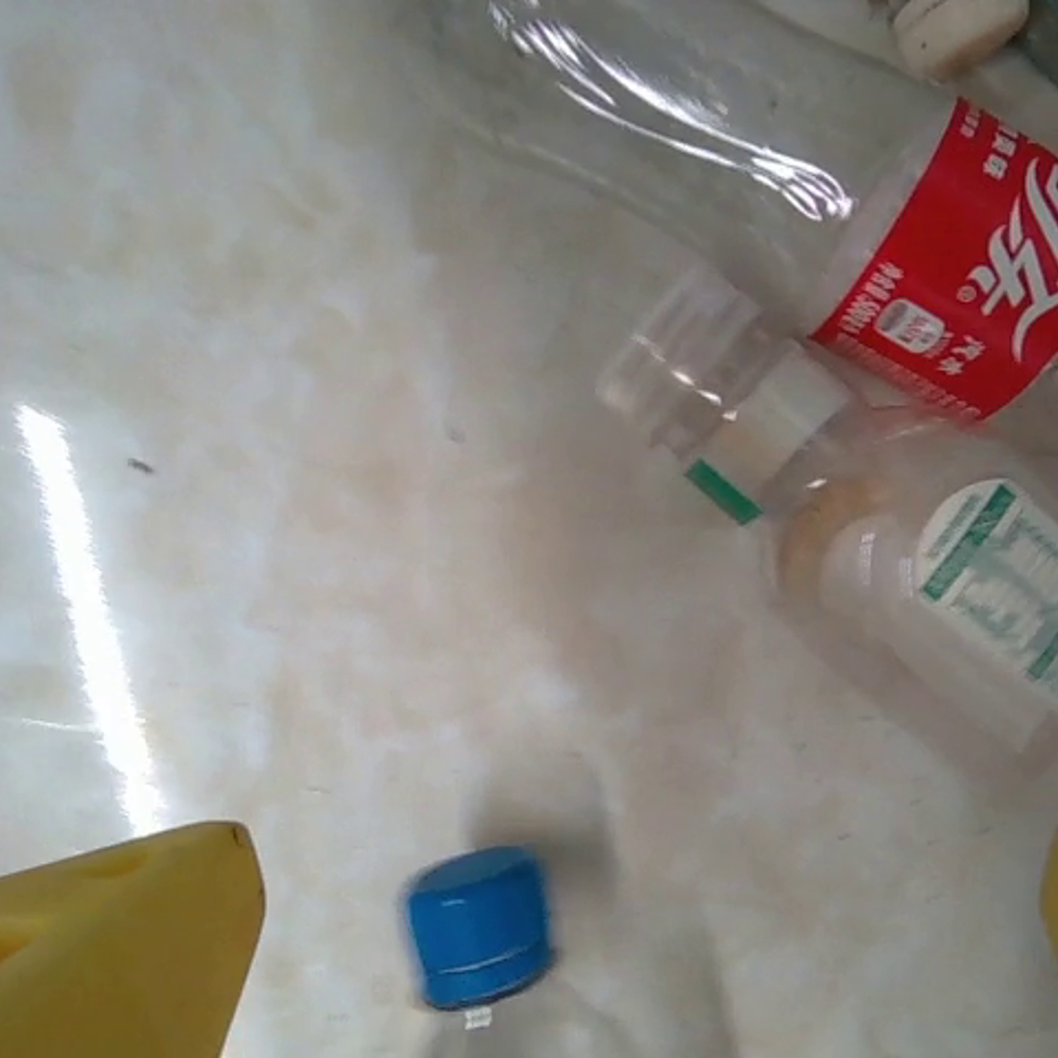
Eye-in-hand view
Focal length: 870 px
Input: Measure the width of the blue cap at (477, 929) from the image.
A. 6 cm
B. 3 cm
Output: B
